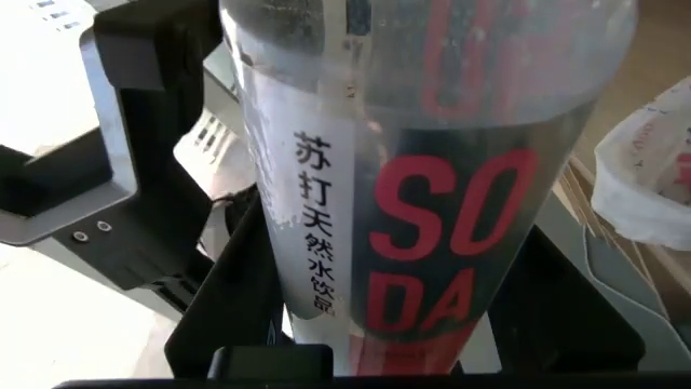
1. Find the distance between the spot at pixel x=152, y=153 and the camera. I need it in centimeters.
16.6 cm
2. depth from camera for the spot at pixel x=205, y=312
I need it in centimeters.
7.4 cm
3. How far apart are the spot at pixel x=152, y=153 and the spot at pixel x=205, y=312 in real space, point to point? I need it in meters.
0.119 m
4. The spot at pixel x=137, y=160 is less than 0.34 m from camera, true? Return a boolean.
True
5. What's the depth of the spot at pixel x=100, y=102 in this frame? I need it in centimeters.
13.9 cm
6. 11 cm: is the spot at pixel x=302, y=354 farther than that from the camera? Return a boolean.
False
